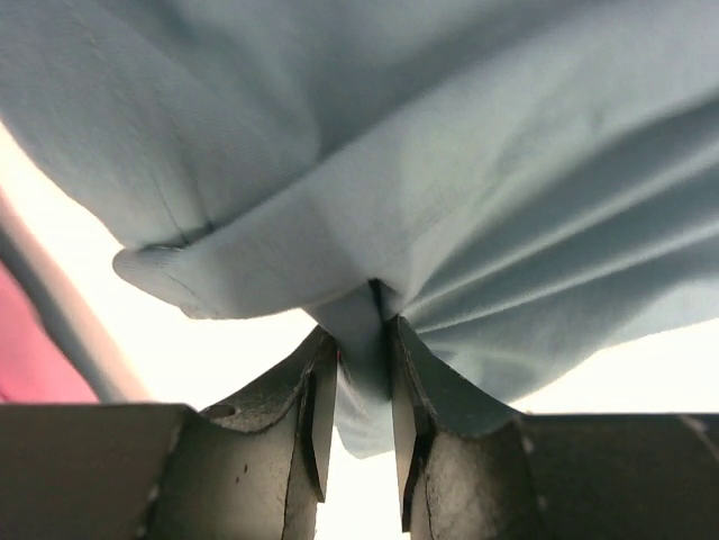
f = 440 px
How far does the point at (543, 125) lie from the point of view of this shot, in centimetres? 11.6 centimetres
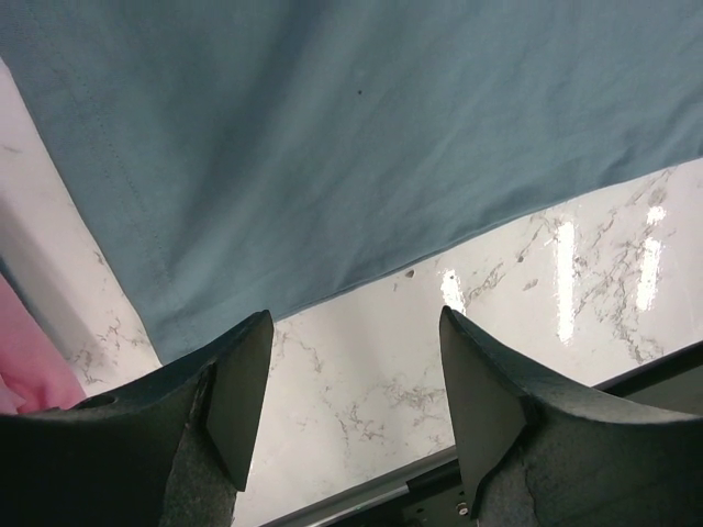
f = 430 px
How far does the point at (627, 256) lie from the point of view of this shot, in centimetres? 28.6 centimetres
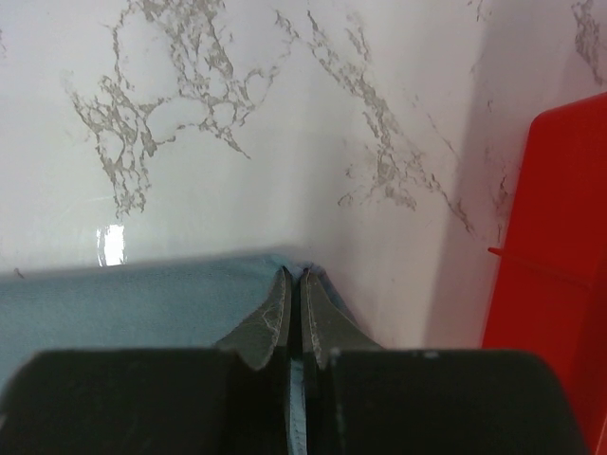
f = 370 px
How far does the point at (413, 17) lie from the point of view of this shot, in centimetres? 14.5 centimetres
